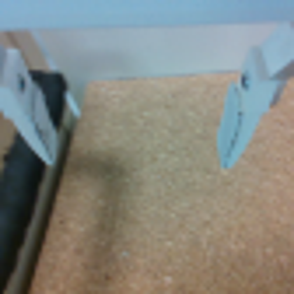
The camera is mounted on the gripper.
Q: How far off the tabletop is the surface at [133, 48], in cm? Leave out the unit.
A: 5.6
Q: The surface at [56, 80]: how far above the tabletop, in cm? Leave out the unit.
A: 15.5
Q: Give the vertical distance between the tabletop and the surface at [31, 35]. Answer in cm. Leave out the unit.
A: 10.1
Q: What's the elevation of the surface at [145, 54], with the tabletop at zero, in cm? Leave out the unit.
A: 4.4
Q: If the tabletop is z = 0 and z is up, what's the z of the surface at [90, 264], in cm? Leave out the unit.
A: 0.0
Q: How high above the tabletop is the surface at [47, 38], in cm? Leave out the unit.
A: 8.9
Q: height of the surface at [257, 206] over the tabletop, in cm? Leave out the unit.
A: 0.0
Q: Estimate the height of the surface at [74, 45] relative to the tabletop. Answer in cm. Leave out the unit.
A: 7.4
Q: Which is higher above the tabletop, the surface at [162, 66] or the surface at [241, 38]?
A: surface at [241, 38]
